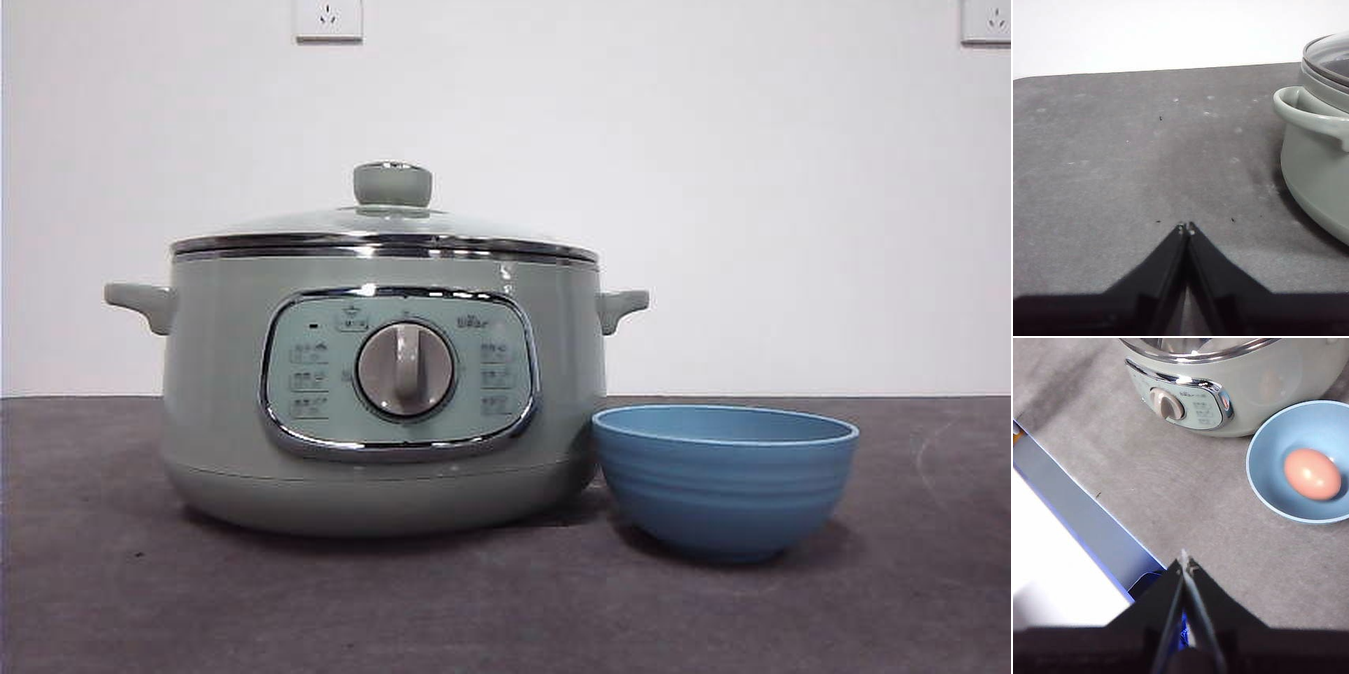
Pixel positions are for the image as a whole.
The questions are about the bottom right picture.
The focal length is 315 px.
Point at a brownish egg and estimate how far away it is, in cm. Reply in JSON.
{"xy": [1312, 474], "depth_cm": 29.8}
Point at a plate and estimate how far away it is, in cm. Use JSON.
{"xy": [1267, 482], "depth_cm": 32.0}
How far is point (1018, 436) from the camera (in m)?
1.51
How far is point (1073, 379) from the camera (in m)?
0.50
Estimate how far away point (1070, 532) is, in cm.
40.1
